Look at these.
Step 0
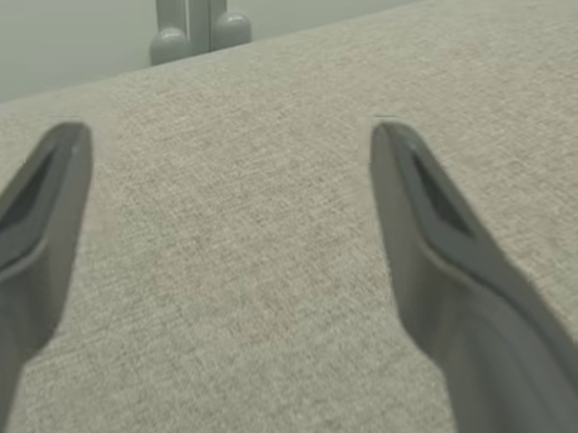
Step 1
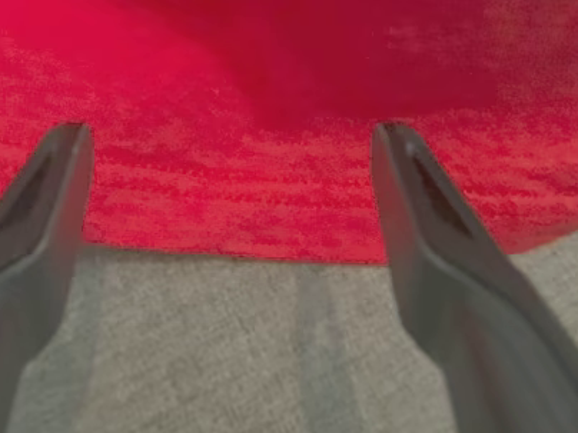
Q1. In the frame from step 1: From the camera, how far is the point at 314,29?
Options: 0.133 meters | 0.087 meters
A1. 0.133 meters

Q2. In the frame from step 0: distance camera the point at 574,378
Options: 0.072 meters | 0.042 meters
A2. 0.072 meters

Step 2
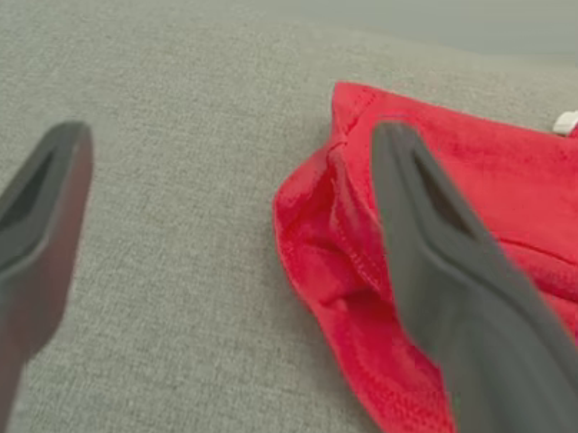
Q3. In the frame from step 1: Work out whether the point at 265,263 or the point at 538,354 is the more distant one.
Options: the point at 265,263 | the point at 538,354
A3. the point at 265,263

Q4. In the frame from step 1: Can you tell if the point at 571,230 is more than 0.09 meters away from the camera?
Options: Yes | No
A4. Yes

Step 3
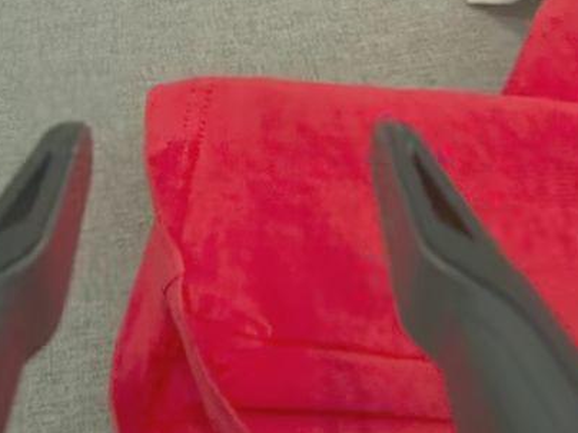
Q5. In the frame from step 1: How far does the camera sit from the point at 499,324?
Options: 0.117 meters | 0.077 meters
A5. 0.077 meters

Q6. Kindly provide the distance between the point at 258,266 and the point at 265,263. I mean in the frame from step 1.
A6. 0.002 meters.

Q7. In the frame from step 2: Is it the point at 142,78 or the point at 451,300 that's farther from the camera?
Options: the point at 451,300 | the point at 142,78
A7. the point at 142,78

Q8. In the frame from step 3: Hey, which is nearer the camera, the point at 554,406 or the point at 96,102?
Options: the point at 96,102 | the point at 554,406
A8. the point at 554,406

